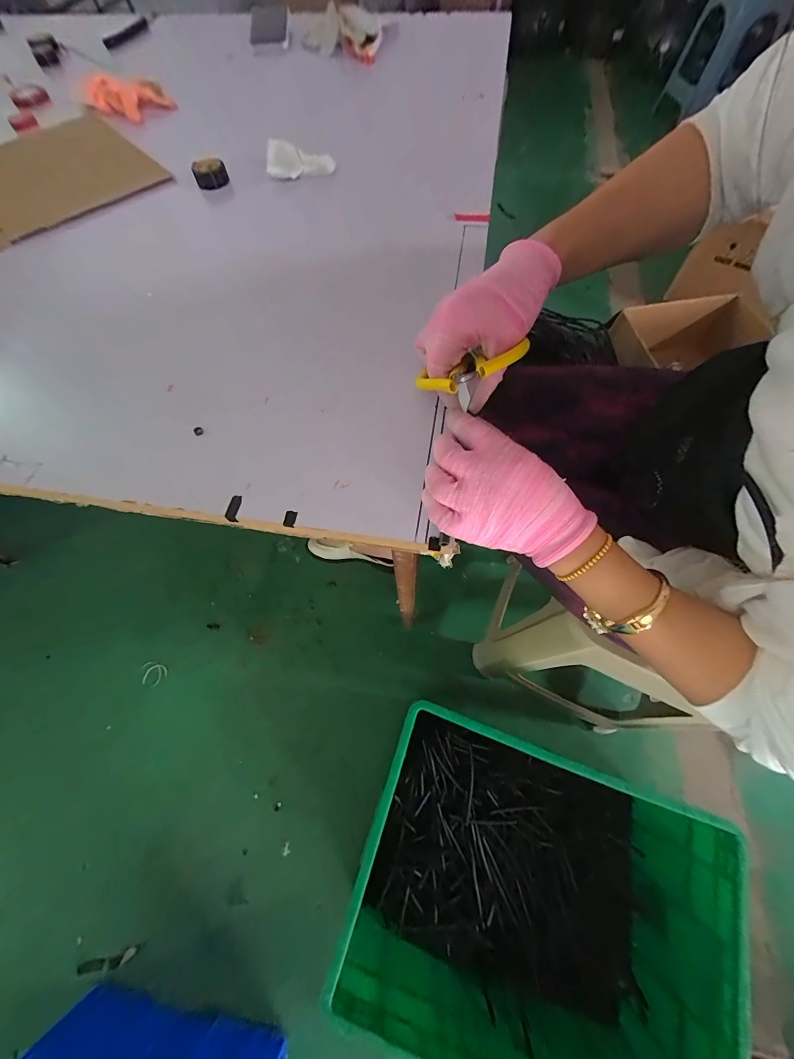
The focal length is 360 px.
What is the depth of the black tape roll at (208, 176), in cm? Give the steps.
Opposite edges: (204, 158), (216, 190)
True size ≈ 4.9 cm
Size in the image = sqrt((216 - 204)^2 + (190 - 158)^2) = 34 px
Distance = focal length * true size / size in the image = 360 * 4.9 / 34 = 51.9 cm
